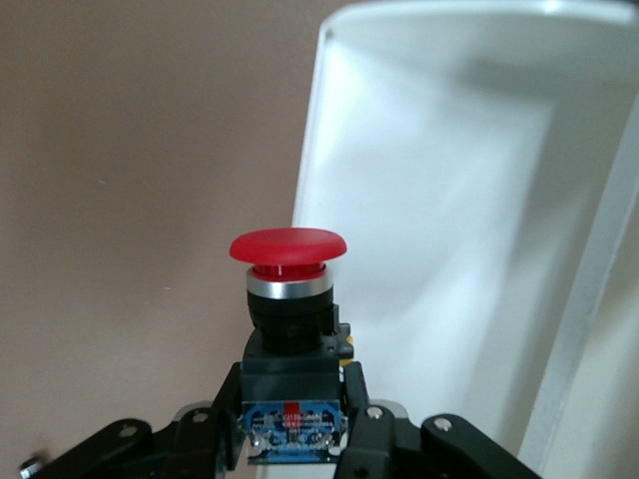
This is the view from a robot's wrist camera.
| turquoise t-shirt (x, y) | can't see any turquoise t-shirt |
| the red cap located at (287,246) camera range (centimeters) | 12.3 |
